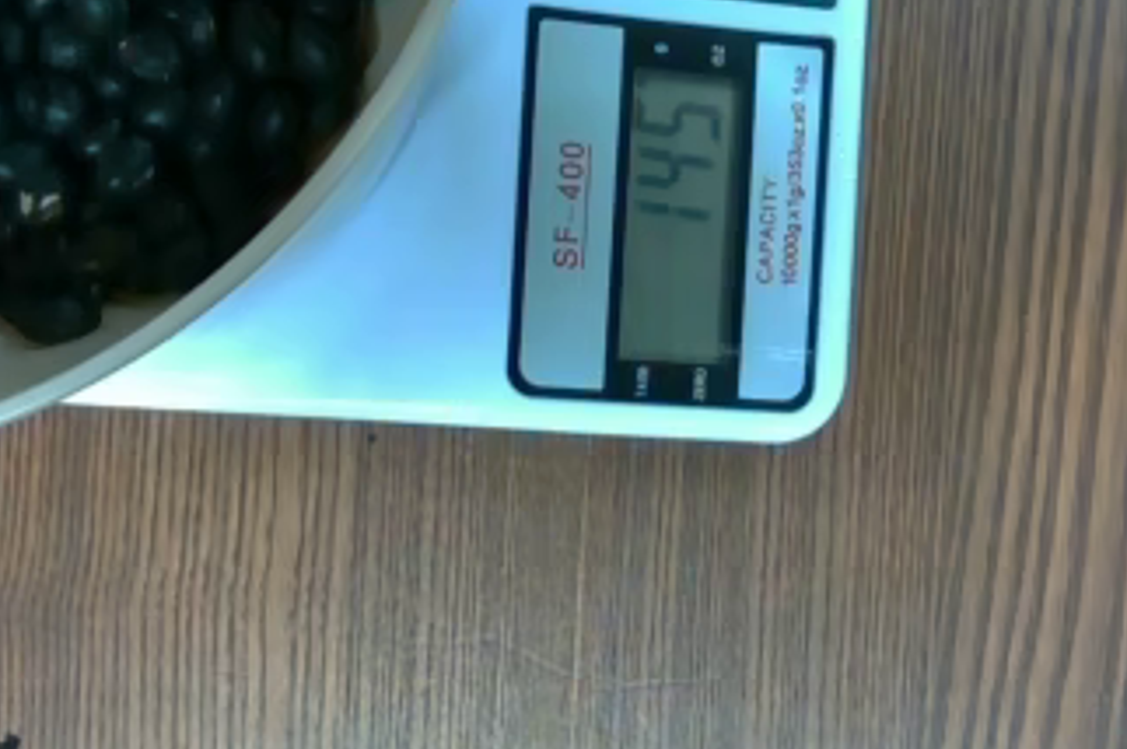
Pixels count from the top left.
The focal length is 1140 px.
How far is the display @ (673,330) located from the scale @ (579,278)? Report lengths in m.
Roughly 0.019 metres
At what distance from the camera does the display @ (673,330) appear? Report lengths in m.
Roughly 0.202 metres
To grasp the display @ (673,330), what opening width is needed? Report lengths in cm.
Roughly 1.9 centimetres
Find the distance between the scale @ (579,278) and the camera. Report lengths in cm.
Roughly 19.9 centimetres
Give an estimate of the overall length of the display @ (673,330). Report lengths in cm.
Roughly 5.1 centimetres
